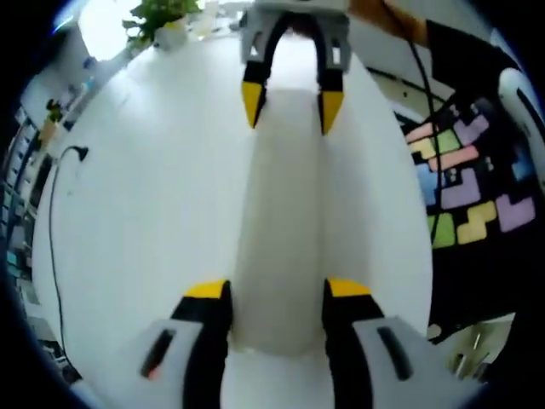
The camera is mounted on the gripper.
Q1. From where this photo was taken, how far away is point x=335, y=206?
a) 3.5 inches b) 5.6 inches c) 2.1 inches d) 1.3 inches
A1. b

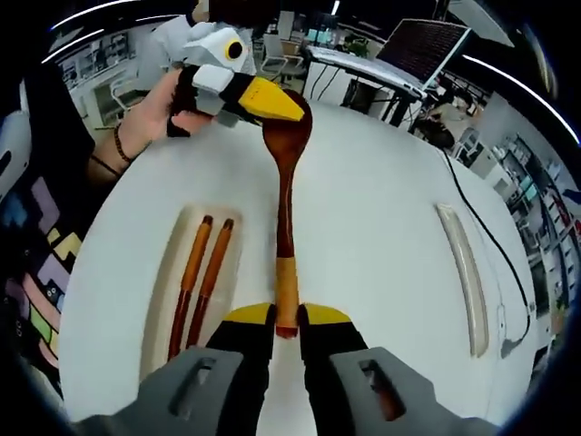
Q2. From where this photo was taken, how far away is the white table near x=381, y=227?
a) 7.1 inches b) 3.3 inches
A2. a

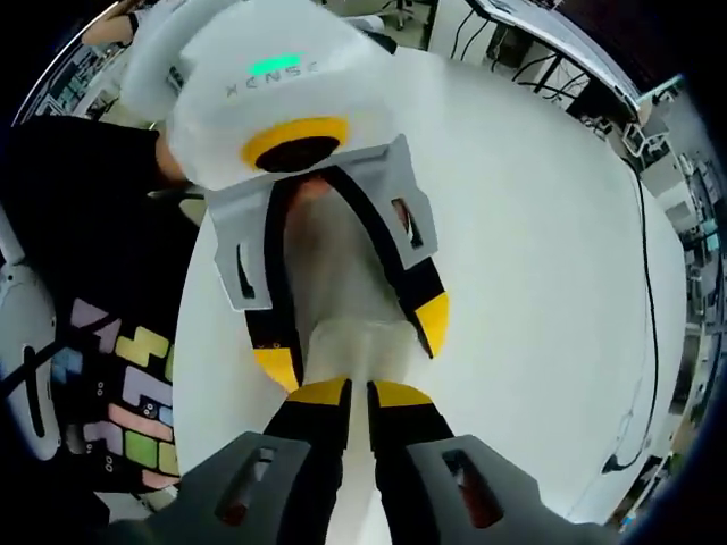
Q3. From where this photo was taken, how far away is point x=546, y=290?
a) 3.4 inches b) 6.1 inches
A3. b

